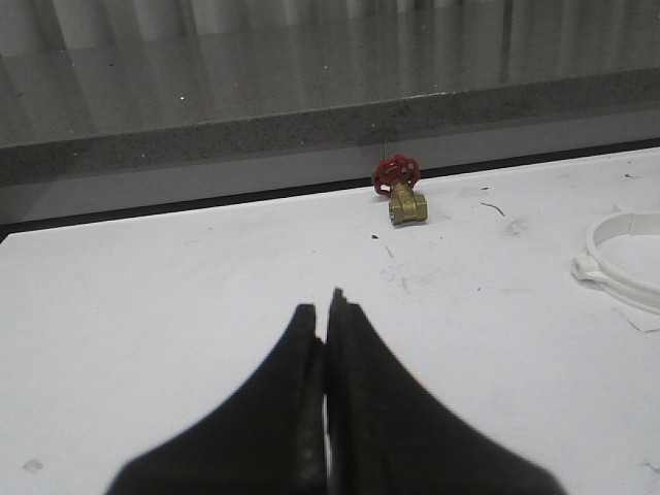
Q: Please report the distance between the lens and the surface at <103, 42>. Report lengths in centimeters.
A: 109.7 centimeters
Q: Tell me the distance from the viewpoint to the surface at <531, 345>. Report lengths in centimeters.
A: 33.7 centimeters
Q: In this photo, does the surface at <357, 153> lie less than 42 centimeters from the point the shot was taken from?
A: nope
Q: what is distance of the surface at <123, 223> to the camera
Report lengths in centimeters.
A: 55.6 centimeters
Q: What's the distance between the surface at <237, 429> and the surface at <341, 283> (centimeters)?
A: 35.6 centimeters
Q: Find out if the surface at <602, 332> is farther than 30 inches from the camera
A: nope
